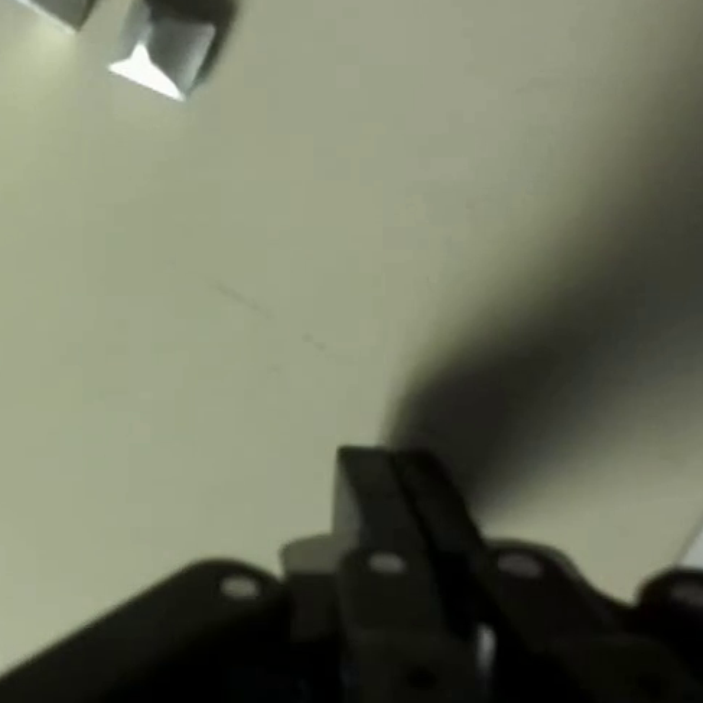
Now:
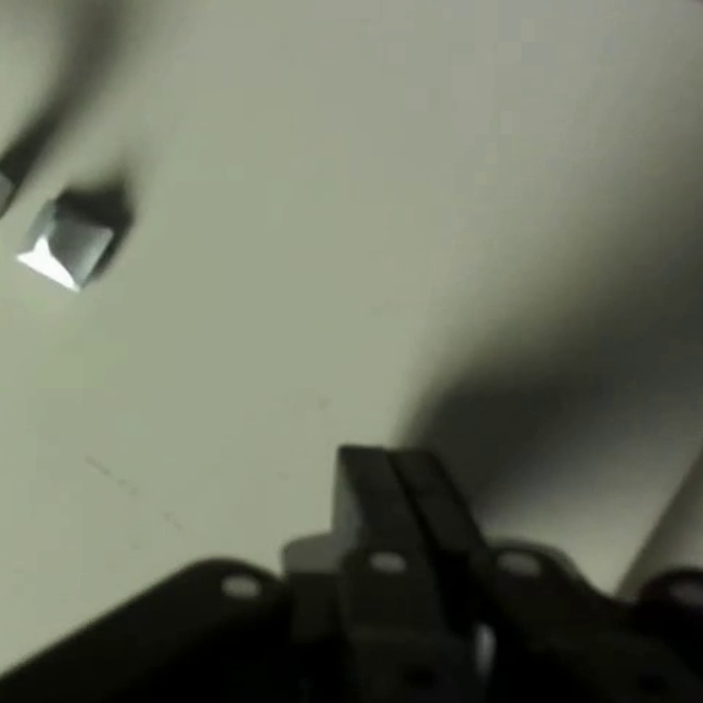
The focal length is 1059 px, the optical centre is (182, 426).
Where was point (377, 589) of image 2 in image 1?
on the gripper
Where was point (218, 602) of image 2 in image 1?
on the gripper
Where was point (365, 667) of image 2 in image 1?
on the gripper
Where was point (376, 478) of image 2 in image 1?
on the gripper
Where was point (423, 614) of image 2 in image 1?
on the gripper
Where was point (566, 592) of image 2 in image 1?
on the gripper
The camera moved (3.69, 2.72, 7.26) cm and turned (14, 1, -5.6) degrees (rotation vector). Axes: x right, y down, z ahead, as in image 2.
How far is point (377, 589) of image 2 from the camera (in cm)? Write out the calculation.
Same point in image 1: it moves with the camera, so can't triangulate
Depth: about 12.1 cm
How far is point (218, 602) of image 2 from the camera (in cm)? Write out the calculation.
Same point in image 1: it moves with the camera, so can't triangulate
Depth: about 11.5 cm
